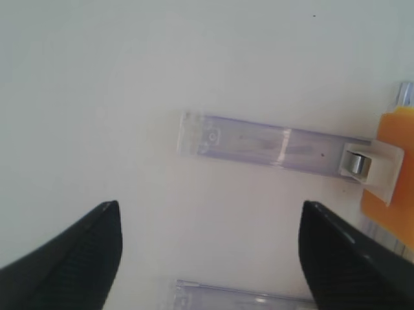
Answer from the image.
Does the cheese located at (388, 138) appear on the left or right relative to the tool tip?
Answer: Right.
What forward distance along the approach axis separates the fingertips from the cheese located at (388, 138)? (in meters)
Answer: ~0.116 meters.
